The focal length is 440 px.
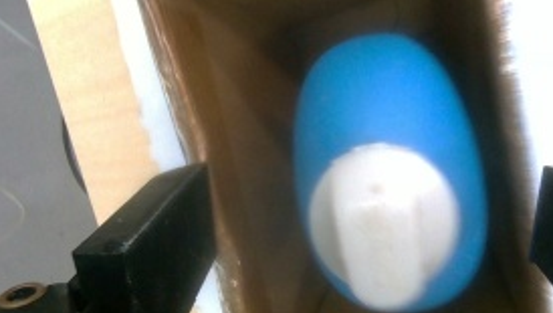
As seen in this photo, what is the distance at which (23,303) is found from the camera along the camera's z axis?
6.8cm

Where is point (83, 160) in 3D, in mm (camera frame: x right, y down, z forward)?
(-154, 4, 374)

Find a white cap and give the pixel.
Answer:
(382, 227)

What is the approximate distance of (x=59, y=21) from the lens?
0.363 m

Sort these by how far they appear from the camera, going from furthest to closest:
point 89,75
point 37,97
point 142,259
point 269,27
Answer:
point 37,97 > point 89,75 > point 269,27 > point 142,259

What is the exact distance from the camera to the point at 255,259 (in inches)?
6.29

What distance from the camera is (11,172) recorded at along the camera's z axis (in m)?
1.208

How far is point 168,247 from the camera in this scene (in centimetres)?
8.5

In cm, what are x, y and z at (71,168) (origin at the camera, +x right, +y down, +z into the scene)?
(-50.0, 3.2, 114.8)

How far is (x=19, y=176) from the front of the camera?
3.944ft

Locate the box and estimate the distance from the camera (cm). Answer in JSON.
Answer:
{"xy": [235, 136], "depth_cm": 16.8}

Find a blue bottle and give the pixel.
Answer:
(390, 164)

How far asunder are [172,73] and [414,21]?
0.182 m

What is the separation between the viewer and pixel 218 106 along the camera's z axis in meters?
0.162

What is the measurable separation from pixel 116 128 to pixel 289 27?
16.6 centimetres

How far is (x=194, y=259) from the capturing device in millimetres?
96

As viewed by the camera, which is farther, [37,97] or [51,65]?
[37,97]

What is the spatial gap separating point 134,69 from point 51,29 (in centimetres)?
8.2

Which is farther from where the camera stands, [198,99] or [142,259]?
[198,99]

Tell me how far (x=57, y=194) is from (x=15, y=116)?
223 millimetres
